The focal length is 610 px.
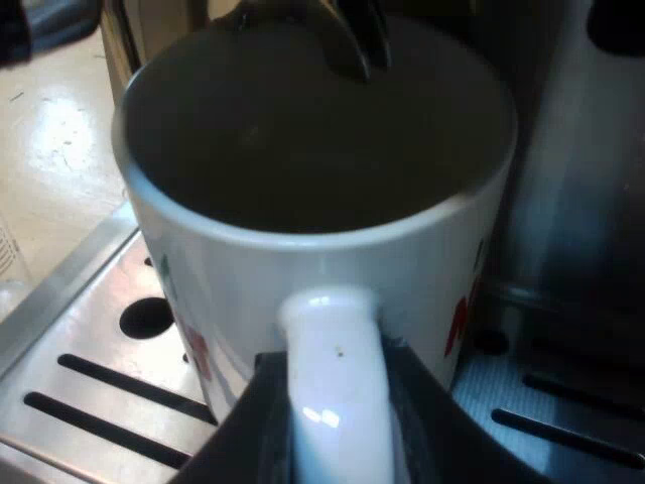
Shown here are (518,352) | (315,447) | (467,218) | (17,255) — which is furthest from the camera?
(17,255)

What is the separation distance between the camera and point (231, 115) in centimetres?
15.6

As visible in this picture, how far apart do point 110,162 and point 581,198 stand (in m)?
0.29

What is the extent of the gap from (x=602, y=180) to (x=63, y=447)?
171 mm

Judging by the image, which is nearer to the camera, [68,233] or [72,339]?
[72,339]

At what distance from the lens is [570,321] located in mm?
208

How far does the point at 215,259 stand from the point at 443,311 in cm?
5.4

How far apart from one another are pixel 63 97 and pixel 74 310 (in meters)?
0.27

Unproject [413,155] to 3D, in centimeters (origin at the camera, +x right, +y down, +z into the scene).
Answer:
(2.2, -2.6, 16.2)

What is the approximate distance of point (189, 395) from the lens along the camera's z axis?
191 millimetres

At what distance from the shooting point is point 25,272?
28.6cm

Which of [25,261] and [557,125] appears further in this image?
[25,261]

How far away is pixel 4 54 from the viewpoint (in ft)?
0.27

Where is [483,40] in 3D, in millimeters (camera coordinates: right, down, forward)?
(38, -53, 156)

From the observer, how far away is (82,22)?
0.284 feet

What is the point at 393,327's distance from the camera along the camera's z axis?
4.89 inches

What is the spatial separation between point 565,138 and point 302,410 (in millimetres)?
116

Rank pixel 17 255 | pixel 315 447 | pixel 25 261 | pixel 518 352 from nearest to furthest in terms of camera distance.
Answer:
pixel 315 447 < pixel 518 352 < pixel 17 255 < pixel 25 261

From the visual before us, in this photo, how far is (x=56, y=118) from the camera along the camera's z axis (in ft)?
1.37

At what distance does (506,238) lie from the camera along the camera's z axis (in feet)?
0.66

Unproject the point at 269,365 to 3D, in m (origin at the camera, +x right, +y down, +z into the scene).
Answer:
(-0.010, 0.018, 0.099)

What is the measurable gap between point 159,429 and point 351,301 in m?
0.10
